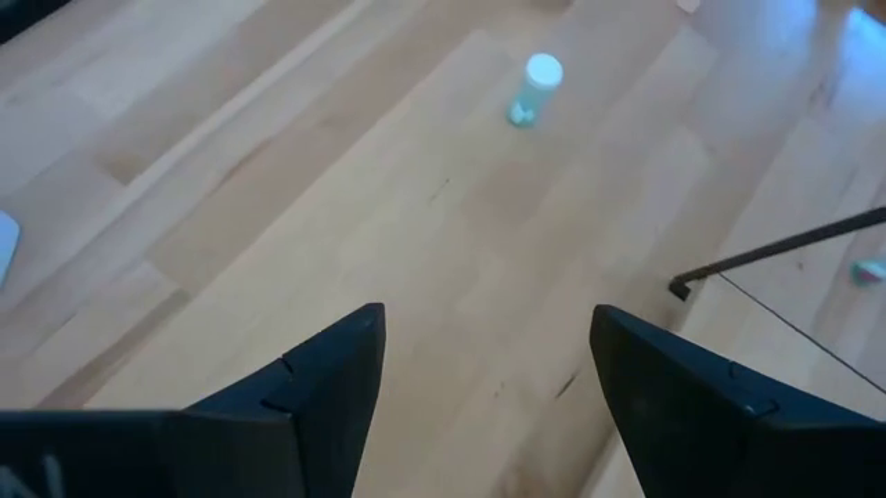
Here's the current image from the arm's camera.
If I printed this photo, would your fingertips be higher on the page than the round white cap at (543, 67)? No
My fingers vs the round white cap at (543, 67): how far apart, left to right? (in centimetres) Right: 5.8 centimetres
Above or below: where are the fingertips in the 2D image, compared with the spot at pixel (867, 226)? Below
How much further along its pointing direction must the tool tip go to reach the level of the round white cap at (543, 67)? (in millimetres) Roughly 252 millimetres
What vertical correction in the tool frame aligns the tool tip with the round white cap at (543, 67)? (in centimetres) Up: 7.2 centimetres
